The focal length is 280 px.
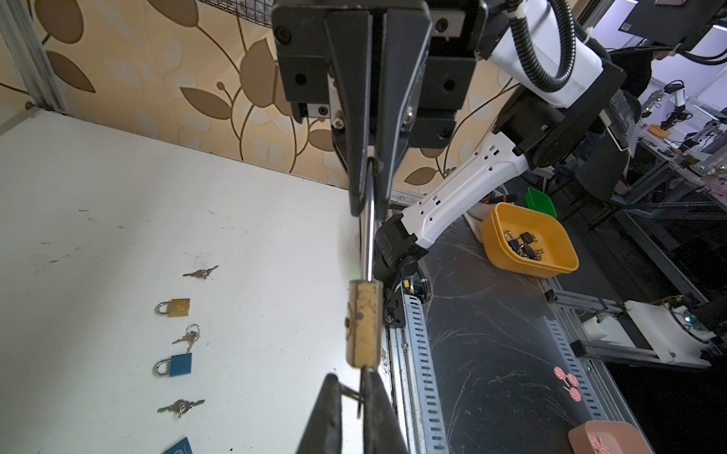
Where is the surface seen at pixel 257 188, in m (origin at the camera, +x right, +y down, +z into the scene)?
(-0.242, -0.081, 0.623)

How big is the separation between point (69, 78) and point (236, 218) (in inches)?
19.06

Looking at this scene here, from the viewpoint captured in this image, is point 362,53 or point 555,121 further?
point 555,121

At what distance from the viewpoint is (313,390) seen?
406mm

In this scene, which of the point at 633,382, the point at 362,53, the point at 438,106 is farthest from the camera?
the point at 633,382

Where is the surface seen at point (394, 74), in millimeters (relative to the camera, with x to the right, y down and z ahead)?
(12, -57, 111)

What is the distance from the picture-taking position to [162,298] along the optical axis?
413mm

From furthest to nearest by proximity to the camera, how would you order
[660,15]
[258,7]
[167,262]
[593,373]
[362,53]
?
[593,373] → [660,15] → [167,262] → [258,7] → [362,53]

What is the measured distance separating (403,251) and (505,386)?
1.034 feet

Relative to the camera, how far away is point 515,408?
0.497 m

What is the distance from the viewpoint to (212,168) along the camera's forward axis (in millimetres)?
617

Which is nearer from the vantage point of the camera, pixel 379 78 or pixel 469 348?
pixel 379 78

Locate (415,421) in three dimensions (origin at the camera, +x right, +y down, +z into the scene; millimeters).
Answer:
(81, 282, 425)

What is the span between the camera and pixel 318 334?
18.15 inches

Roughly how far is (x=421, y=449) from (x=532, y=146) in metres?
0.431

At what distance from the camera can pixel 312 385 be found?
40.9 cm

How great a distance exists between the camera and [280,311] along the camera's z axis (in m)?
0.464

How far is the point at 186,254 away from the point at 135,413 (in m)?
0.226

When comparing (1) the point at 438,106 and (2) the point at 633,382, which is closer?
(1) the point at 438,106

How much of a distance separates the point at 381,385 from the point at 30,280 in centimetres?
55.2

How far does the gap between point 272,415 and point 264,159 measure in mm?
577

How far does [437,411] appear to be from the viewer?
44.6 cm

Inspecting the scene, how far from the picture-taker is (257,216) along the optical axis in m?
0.576
